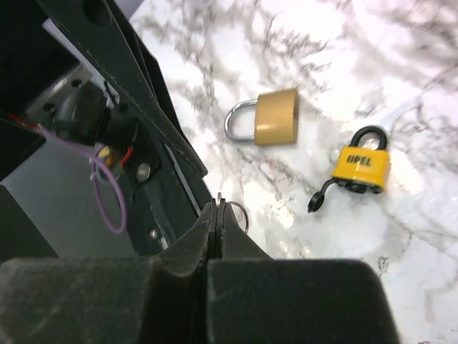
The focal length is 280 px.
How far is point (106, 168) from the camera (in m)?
0.498
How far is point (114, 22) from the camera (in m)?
0.104
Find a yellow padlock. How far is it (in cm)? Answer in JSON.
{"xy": [361, 170], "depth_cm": 25.9}
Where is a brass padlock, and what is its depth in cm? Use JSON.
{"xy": [275, 115], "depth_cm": 32.8}
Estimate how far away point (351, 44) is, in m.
0.318
